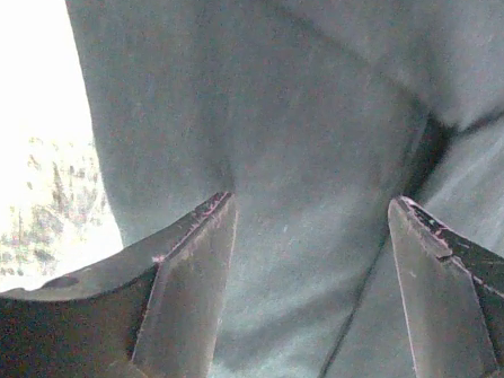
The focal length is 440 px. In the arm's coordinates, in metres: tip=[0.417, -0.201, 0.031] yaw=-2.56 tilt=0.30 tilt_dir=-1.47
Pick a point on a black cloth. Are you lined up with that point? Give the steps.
Black cloth: at (280, 29)
Where the gripper would land: (308, 185)
Error right in the image ≈ -0.008 m
Error up in the image ≈ 0.055 m
Image right, in the arm's axes = (cos(yaw), sin(yaw)) = (cos(-2.56), sin(-2.56)) = (-0.836, -0.549)
Image up, in the arm's axes = (-sin(yaw), cos(yaw)) = (0.549, -0.836)
Move = error right × image right + error up × image up = -0.008 × (-0.836, -0.549) + 0.055 × (0.549, -0.836) = (0.037, -0.042) m
Goal = tip + move = (0.417, -0.201) + (0.037, -0.042) = (0.454, -0.243) m
Length of the move = √(0.037² + (-0.042)²) = 0.056 m
Lined up (within 0.02 m)? 0.056 ≥ 0.02, so no
